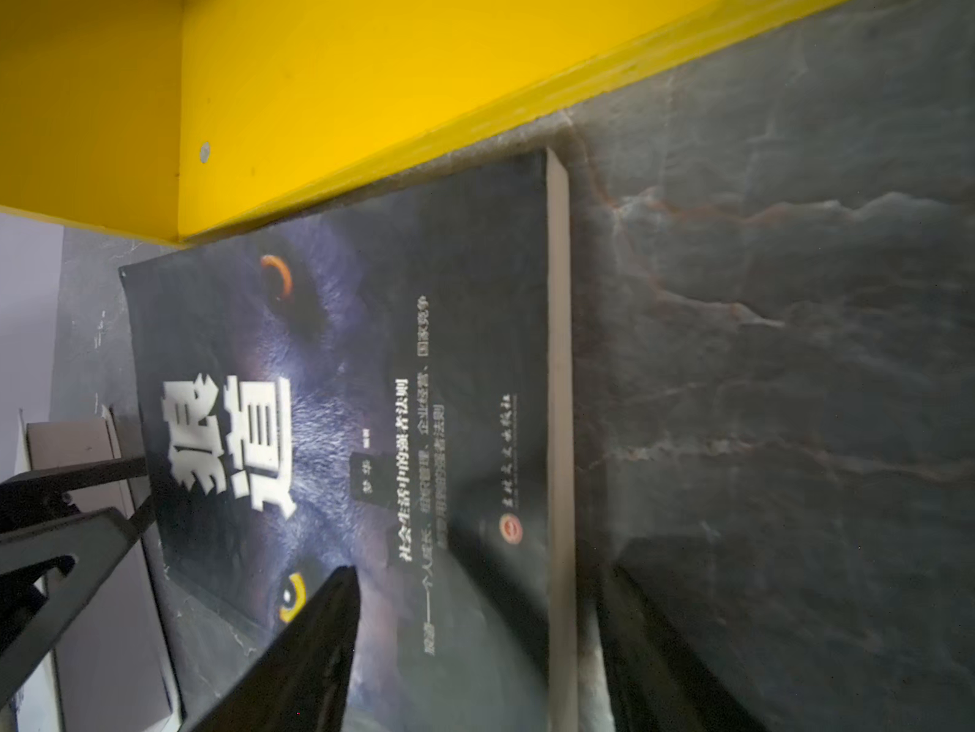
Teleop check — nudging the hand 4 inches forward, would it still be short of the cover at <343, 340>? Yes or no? No
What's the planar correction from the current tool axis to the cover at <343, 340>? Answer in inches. Left 1.6 inches, up 1.3 inches
